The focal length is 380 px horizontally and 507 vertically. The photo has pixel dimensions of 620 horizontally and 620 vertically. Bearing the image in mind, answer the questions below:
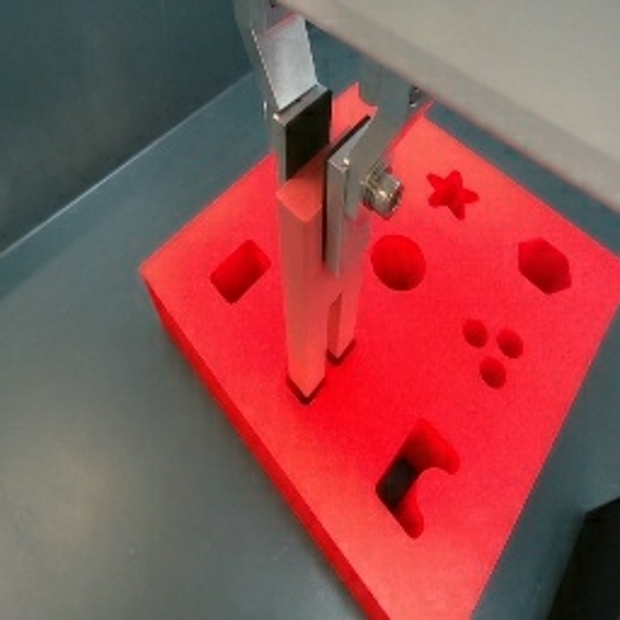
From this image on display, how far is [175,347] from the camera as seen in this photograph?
0.270 meters

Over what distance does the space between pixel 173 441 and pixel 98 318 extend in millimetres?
99

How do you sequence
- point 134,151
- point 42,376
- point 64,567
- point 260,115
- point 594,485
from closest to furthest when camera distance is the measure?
point 64,567 < point 594,485 < point 42,376 < point 134,151 < point 260,115

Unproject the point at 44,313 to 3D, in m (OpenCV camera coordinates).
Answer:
(-0.194, 0.002, 0.281)

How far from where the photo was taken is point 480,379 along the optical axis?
0.208m

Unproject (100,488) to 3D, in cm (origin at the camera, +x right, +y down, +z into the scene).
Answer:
(-12.4, 8.2, 22.9)

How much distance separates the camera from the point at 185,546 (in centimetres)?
21.6

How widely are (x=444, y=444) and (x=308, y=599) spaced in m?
0.097

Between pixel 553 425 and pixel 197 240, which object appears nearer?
pixel 553 425

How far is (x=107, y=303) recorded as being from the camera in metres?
0.285

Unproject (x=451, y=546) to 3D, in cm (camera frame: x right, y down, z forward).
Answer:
(6.8, 8.2, 17.3)

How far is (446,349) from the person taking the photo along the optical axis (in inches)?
8.49

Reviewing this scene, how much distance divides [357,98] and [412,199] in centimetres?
9.4

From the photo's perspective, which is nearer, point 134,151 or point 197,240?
point 197,240

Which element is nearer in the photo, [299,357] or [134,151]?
[299,357]

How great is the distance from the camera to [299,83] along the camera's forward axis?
124 mm

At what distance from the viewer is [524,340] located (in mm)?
219

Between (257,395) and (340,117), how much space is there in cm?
18.9

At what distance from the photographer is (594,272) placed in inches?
9.45

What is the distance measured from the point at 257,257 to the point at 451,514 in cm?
16.0

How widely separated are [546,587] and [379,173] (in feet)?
0.690

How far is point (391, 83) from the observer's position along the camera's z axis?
0.094 m

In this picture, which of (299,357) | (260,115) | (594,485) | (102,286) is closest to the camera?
(299,357)
